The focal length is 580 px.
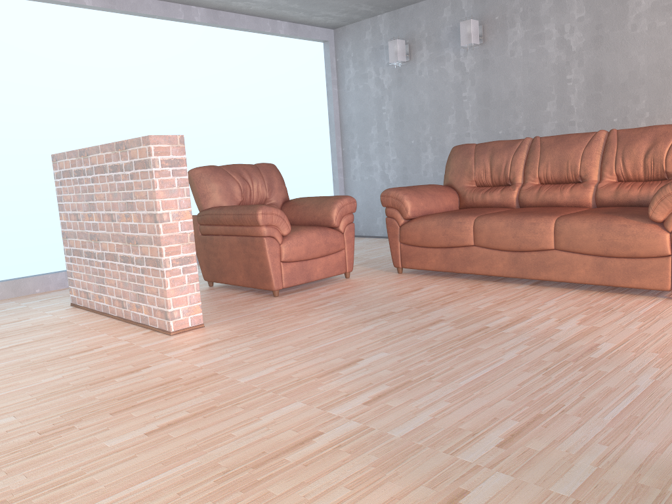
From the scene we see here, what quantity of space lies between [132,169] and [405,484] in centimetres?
234

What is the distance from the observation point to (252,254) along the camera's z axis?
12.9ft

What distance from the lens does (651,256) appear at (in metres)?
3.14

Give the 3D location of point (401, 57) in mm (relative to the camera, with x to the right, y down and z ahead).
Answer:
(691, -2040, 6100)

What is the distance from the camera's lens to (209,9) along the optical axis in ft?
18.7

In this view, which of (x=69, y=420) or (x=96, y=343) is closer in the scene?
(x=69, y=420)

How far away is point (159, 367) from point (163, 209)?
875mm

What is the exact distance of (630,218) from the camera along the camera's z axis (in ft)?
10.6

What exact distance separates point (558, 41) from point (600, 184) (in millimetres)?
1795

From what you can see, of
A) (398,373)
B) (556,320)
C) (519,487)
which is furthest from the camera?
(556,320)

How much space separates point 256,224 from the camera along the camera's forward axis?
3.78m

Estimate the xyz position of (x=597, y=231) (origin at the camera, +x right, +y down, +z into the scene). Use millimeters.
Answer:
(1487, -114, 3309)

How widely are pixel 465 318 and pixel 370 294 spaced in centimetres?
87

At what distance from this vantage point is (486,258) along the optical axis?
3866 millimetres

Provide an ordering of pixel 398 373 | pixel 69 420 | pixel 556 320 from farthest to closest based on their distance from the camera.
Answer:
pixel 556 320 → pixel 398 373 → pixel 69 420

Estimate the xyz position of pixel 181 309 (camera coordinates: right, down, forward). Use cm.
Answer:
(-84, 31, 315)

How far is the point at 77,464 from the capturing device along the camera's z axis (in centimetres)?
173

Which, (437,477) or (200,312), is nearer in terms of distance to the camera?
(437,477)

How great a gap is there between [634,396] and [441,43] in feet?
15.4

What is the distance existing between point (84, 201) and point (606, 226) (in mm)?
3149

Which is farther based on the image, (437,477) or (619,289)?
(619,289)

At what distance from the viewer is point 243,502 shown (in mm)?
1464

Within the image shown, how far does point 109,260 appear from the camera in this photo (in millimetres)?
3547
